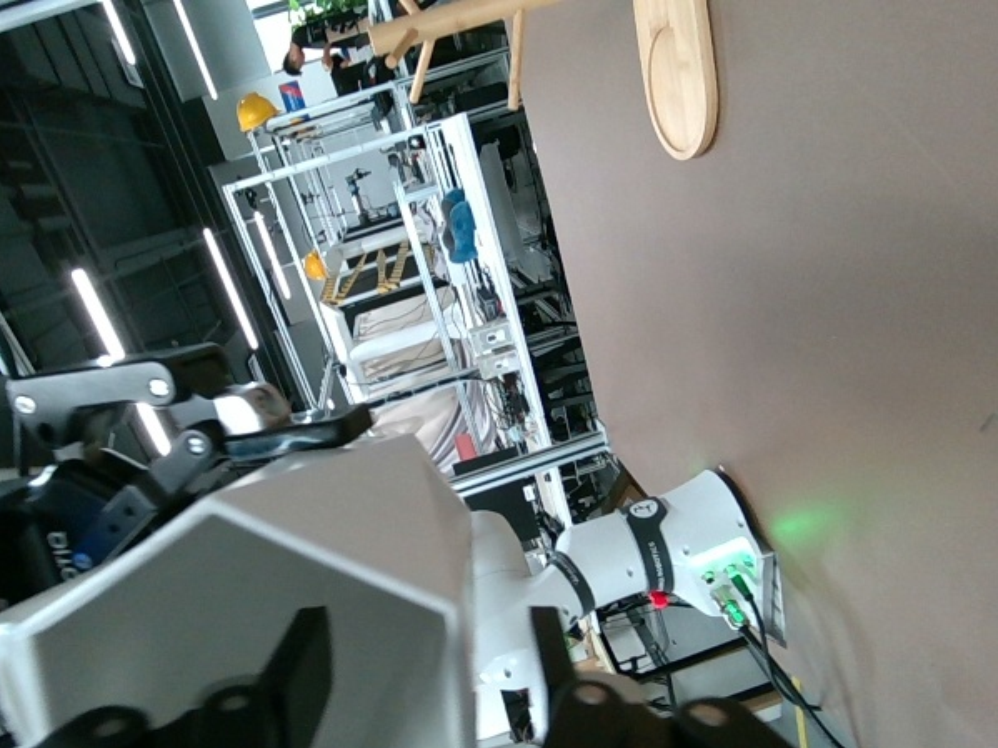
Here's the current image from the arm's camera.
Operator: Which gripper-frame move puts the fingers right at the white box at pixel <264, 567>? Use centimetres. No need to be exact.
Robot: Left 4 cm, up 1 cm, forward 1 cm
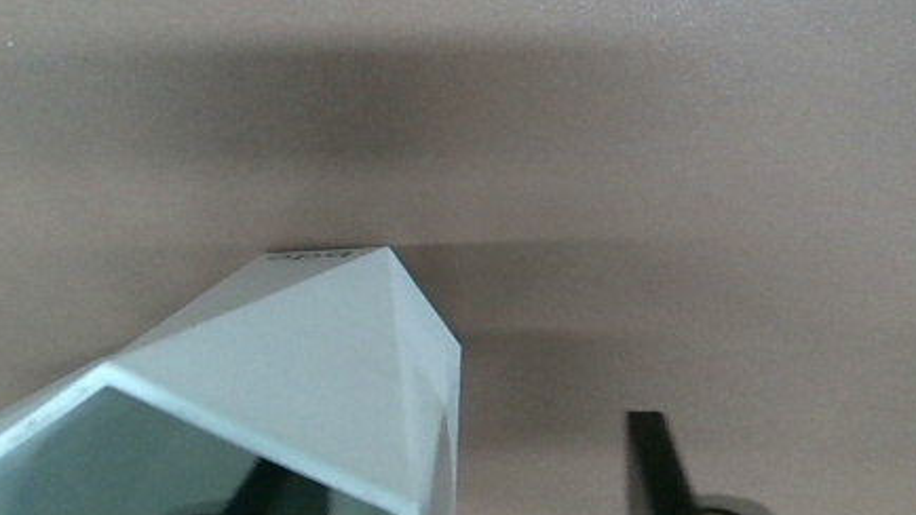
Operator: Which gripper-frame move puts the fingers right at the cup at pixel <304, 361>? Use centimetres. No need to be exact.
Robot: Left 3 cm, up 3 cm, back 2 cm
